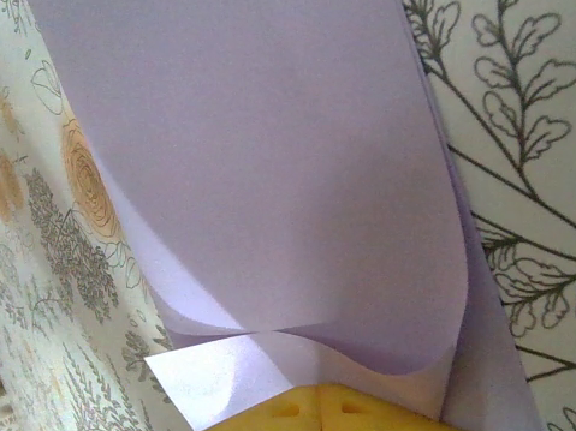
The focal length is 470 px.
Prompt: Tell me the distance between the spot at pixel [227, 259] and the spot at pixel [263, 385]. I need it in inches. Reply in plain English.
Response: The 3D distance between the spot at pixel [227, 259] and the spot at pixel [263, 385] comes to 1.2 inches.

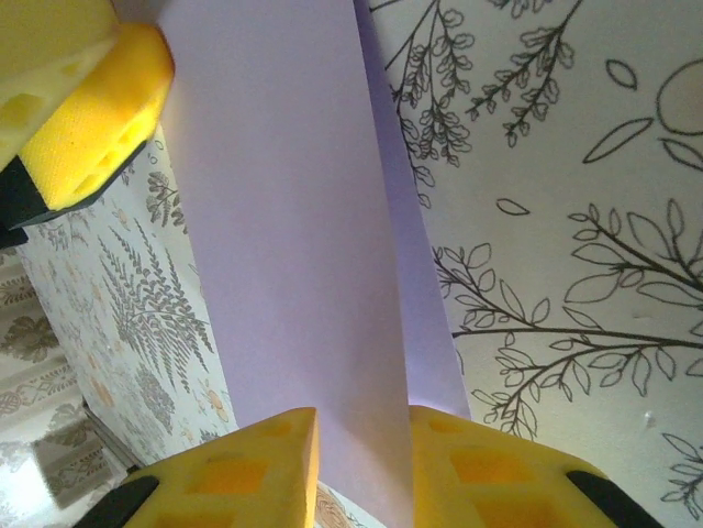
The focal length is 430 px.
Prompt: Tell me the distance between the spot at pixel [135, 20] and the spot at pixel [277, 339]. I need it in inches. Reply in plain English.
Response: The 3D distance between the spot at pixel [135, 20] and the spot at pixel [277, 339] comes to 4.2 inches.

